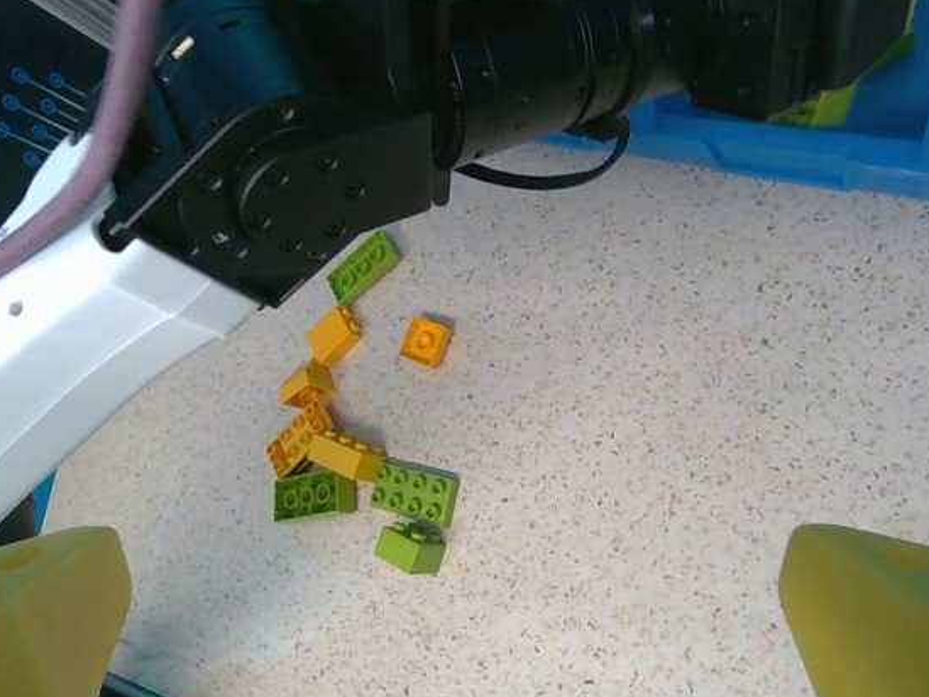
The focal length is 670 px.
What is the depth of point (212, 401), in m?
0.610
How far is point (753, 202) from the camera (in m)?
0.389
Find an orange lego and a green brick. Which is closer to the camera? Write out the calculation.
Orange lego: pixel (427, 340), depth ≈ 47.7 cm
Green brick: pixel (369, 263), depth ≈ 53.5 cm
Compare the depths: 47.7 < 53.5
Answer: orange lego
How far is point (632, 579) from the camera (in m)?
0.365
